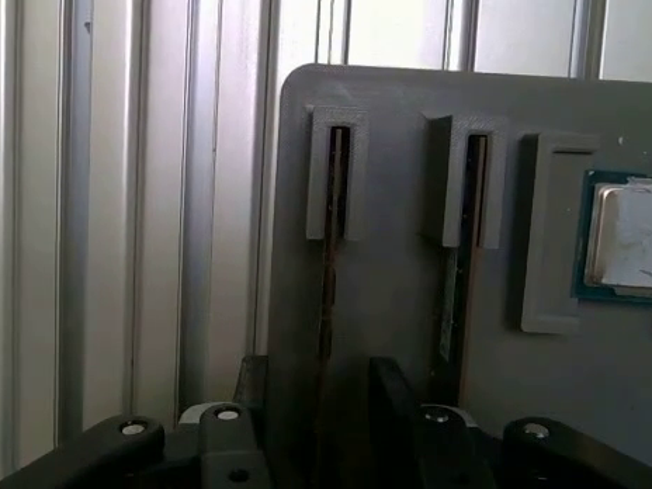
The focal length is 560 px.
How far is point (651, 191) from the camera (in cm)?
15.3
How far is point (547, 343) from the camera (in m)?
0.169
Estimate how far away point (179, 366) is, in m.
0.177
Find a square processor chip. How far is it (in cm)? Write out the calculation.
Location: (642, 224)
Opposite edges: (639, 301), (648, 176)
Apparent size = √((648 − 639)² + (301 − 176)²) = 125 px
Physical size ≈ 3.6 cm
Depth = focal length × physical size ÷ apparent size = 560 × 3.6 ÷ 125 = 16.1 cm
